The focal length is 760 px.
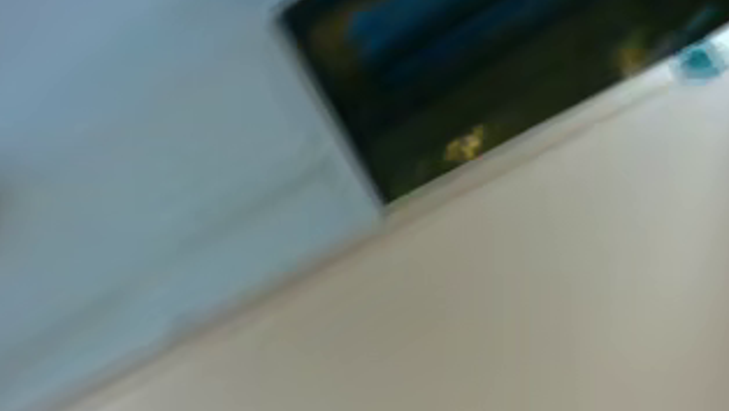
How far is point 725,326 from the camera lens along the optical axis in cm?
78.7

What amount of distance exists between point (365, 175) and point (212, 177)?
0.578 meters

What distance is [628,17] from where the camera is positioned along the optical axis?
103.60 inches

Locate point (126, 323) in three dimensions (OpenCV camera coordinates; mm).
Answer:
(-849, 431, 2791)

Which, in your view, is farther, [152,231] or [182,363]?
[152,231]

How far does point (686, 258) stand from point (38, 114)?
103.70 inches

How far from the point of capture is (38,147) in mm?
3003

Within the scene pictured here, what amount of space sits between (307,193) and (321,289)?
188.1 centimetres

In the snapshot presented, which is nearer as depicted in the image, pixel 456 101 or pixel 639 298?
pixel 639 298

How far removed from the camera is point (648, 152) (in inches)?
33.71

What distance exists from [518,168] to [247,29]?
2256 millimetres

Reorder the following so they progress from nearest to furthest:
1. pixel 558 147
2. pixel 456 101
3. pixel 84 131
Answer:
1. pixel 558 147
2. pixel 456 101
3. pixel 84 131

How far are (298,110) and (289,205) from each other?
361 mm

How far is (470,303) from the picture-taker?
2.797 ft

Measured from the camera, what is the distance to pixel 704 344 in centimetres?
78.7

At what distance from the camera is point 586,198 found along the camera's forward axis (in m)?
0.857

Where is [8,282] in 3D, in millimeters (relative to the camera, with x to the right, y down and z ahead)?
(-1321, 291, 2936)

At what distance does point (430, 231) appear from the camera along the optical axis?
0.885 metres

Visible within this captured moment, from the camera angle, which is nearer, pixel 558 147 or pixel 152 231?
pixel 558 147

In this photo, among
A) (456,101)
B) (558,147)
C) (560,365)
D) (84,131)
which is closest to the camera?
(560,365)

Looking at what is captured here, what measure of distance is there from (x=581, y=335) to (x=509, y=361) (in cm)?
8.5

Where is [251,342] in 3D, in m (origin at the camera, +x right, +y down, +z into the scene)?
(-0.129, 0.161, 0.892)

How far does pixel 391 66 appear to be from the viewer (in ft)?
9.143
